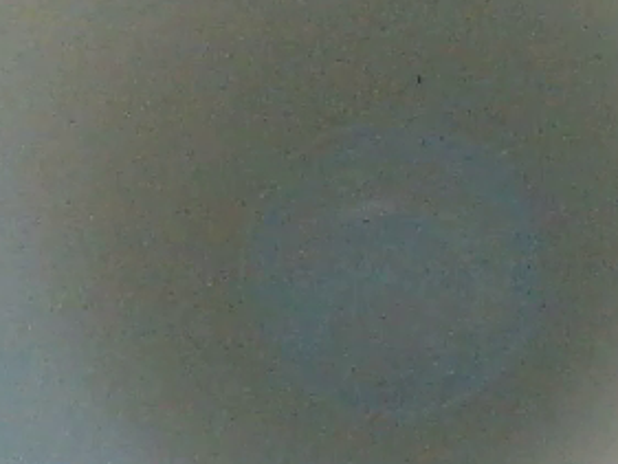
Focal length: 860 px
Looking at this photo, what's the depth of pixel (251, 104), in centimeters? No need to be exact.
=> 11 cm
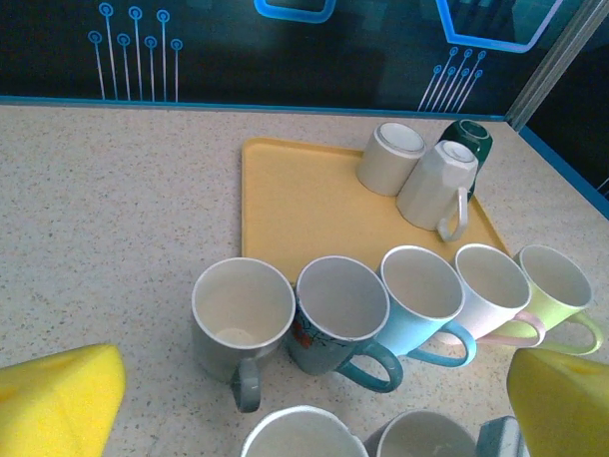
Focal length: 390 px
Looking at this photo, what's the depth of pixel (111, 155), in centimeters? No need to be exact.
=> 52 cm
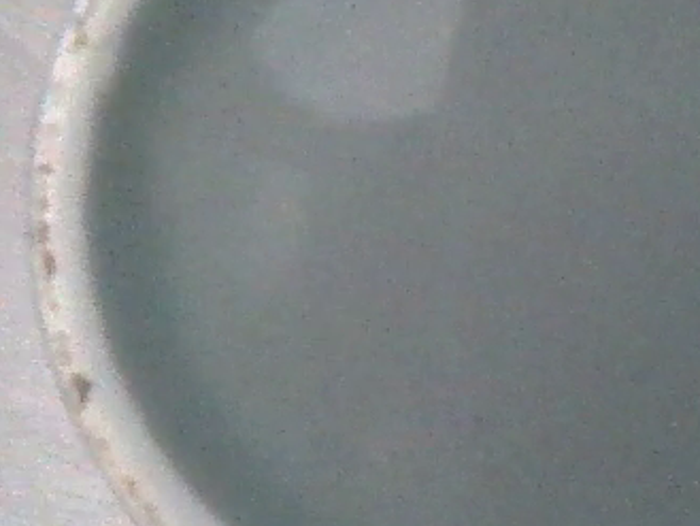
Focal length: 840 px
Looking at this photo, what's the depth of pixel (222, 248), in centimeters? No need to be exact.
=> 7 cm
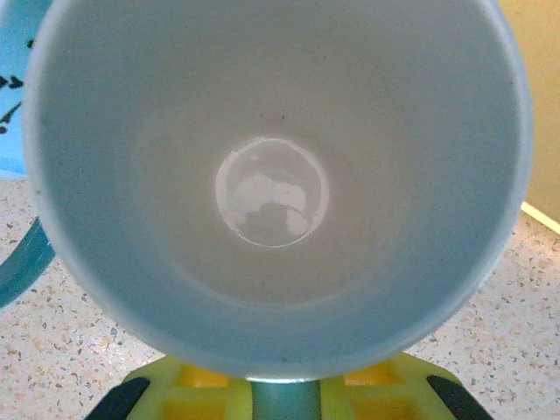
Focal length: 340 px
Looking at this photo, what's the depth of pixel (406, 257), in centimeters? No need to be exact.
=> 7 cm
